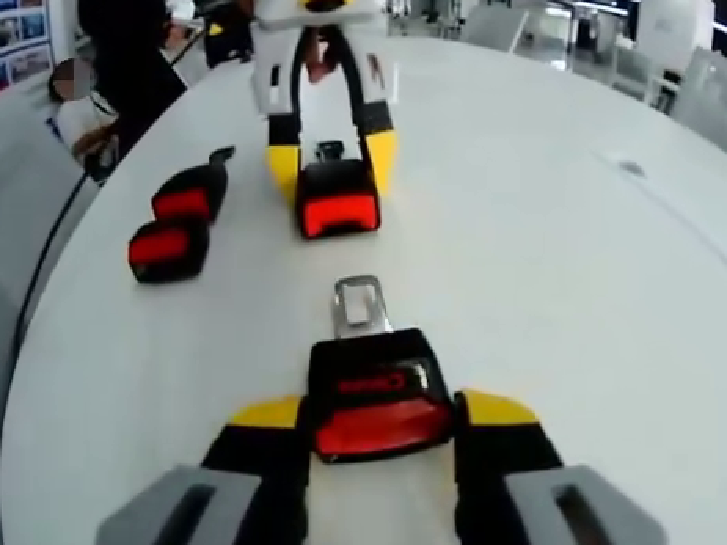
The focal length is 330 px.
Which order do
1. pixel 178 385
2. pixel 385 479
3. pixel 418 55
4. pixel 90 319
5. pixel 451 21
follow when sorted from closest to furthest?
pixel 385 479, pixel 178 385, pixel 90 319, pixel 418 55, pixel 451 21

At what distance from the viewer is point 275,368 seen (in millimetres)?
142

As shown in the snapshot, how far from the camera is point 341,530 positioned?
91 millimetres

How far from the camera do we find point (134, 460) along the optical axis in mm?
103

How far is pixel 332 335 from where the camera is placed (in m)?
0.154

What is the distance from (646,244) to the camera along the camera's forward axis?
183 mm

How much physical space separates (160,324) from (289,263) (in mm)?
85

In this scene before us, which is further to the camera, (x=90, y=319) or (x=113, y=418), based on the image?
(x=90, y=319)

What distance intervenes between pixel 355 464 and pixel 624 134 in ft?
1.815

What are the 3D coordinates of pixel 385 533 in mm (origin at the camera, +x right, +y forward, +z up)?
(7, 89, -92)

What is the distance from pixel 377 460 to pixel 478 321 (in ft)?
0.267

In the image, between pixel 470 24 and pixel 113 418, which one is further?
pixel 470 24

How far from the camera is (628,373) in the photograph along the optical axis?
0.119 meters

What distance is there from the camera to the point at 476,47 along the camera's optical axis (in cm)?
101.5

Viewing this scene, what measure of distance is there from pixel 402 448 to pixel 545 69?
1.053 meters

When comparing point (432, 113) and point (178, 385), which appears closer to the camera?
point (178, 385)

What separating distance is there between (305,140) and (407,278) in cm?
22.5

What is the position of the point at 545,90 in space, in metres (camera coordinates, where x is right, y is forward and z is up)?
(0.365, 0.516, 0.359)

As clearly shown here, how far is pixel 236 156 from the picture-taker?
316 millimetres

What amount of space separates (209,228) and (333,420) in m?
0.177

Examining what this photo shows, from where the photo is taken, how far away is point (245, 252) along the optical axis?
0.661 feet

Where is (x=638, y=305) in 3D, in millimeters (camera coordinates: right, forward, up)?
(163, 147, -23)

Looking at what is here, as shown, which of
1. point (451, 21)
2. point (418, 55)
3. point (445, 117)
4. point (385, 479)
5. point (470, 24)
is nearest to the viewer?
point (385, 479)
